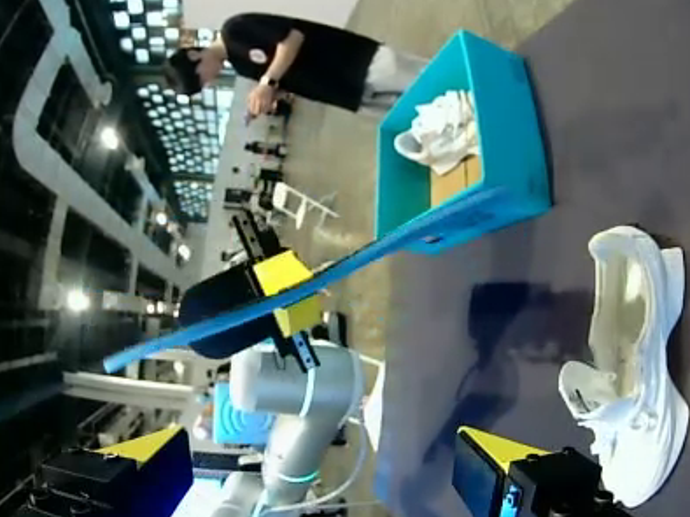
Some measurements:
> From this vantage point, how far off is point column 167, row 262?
In camera coordinates, point column 167, row 262 has a depth of 726 cm.
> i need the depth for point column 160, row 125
Point column 160, row 125 has a depth from the camera of 700 cm.
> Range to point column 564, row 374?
From the viewpoint of this photo, point column 564, row 374 is 27 cm away.
